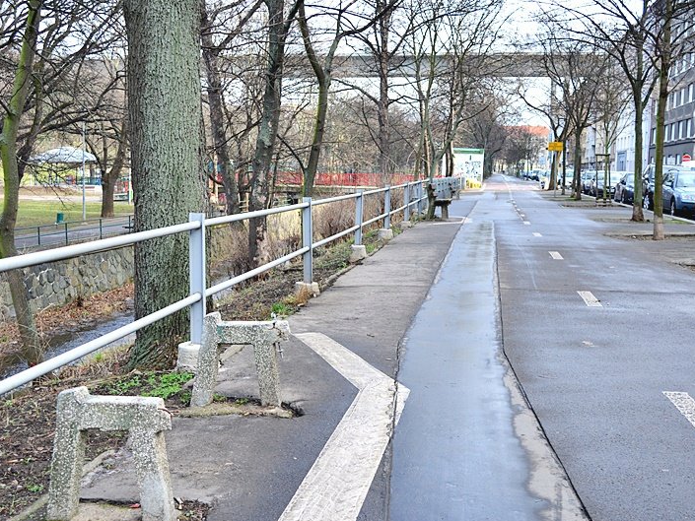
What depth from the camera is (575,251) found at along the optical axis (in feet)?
53.9

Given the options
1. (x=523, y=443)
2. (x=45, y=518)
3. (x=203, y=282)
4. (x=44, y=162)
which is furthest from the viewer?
(x=44, y=162)

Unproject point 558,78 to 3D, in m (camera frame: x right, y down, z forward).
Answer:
(10.84, -9.38, 45.96)

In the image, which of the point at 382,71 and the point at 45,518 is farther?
the point at 382,71

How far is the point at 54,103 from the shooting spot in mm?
20255

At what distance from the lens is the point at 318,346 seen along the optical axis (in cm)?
763

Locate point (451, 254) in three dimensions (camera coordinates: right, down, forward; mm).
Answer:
(1861, -105, 15878)

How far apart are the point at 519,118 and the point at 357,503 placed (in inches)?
2530

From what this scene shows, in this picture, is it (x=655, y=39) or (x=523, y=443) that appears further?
(x=655, y=39)

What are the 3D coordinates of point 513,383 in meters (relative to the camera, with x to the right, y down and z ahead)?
(1.21, 0.90, 6.51)

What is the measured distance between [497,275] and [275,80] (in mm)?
6623

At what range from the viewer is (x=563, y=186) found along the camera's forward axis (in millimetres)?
52696

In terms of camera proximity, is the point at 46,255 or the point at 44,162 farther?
the point at 44,162

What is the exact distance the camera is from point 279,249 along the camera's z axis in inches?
654

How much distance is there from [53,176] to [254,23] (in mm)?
9470

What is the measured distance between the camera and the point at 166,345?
23.2 ft

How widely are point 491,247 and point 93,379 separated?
36.9 feet

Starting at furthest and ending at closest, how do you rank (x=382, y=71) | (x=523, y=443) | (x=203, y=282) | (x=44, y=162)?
1. (x=382, y=71)
2. (x=44, y=162)
3. (x=203, y=282)
4. (x=523, y=443)

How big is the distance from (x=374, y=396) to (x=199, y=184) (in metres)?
2.54

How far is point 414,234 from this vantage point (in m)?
20.2

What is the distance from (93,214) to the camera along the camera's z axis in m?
49.2

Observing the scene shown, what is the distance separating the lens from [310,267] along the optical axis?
1084cm

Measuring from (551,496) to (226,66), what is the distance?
17338 mm
